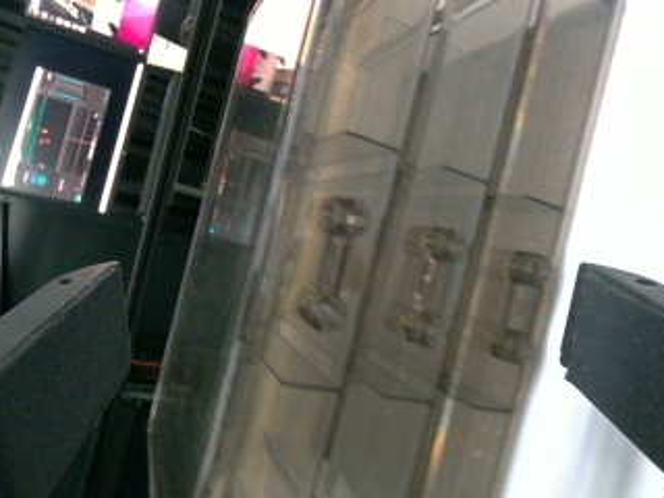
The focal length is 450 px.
Input: Depth comparison between the spot at pixel (461, 333) and the spot at pixel (254, 461): which is farther?
Output: The spot at pixel (461, 333)
Input: What's the distance to the spot at pixel (341, 28) from the camera position? In mm, please.
Output: 121 millimeters
Input: Could you estimate how far the spot at pixel (61, 229) is from the camera? In mm, please.
Output: 1190 millimeters
